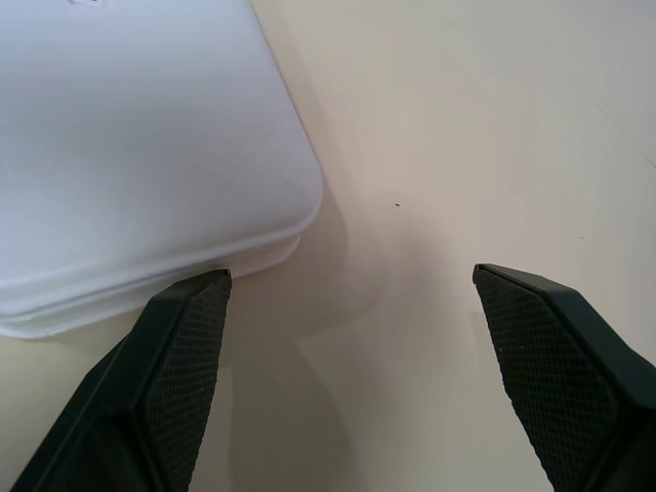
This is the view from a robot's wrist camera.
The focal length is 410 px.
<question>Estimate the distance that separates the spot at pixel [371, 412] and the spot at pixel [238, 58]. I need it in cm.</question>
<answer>Approximately 10.1 cm.</answer>
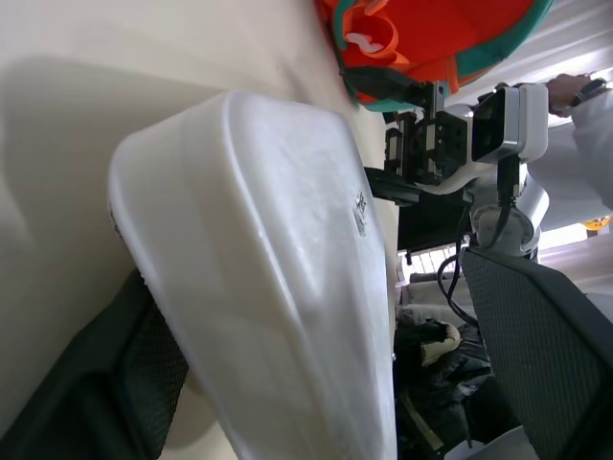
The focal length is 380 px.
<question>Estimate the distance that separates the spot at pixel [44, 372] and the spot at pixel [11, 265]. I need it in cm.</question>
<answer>Approximately 2.0 cm.</answer>
